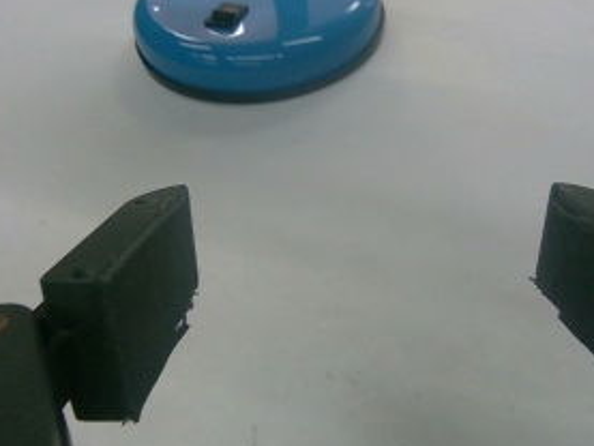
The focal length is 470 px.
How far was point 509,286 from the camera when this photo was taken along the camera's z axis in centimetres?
16.1

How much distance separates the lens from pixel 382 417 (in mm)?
141

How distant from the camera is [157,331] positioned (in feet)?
0.273

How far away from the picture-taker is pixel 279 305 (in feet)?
0.549

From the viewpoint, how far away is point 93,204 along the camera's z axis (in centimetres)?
20.6

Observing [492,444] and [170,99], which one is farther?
[170,99]

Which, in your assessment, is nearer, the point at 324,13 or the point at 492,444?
the point at 492,444

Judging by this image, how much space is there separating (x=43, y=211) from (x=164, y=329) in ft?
0.489

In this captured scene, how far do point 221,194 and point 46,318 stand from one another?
13.3 cm

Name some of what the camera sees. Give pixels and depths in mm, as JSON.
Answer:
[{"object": "small black switch", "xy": [230, 11], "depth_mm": 238}]

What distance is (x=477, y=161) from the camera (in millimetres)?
198

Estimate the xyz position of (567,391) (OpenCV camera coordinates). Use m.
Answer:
(0.084, 0.052, 0.138)

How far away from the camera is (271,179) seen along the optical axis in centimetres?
20.4

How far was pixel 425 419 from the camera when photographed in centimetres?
13.9

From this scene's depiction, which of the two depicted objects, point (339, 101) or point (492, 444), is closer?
point (492, 444)

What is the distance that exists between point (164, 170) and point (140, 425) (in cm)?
10.9

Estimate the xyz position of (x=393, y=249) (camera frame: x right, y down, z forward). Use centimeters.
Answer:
(3.7, 1.0, 17.6)

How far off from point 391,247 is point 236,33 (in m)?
0.135
